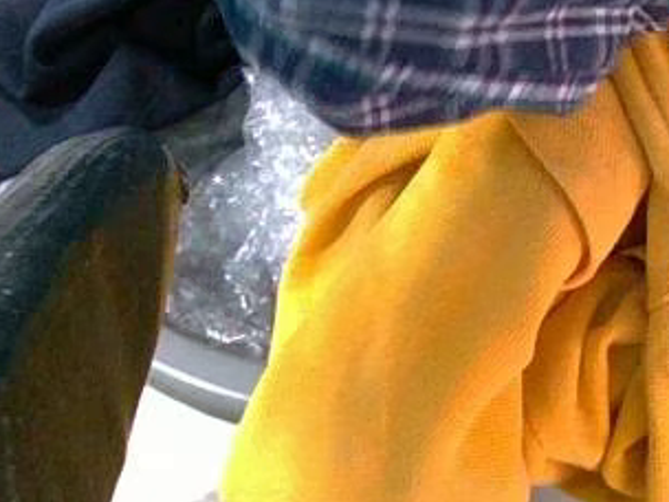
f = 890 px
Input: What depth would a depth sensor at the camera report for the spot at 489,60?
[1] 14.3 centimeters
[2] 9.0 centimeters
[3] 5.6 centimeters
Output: [1]
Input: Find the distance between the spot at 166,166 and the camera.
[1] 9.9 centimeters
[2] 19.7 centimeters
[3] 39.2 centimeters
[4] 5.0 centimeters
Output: [1]
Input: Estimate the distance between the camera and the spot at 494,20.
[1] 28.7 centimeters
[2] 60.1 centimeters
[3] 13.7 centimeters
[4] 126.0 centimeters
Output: [3]
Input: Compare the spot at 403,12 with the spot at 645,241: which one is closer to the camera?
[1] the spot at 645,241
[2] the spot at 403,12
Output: [2]
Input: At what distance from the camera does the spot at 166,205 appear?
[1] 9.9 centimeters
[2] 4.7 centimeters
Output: [1]
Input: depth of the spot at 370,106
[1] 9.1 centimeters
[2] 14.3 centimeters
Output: [2]
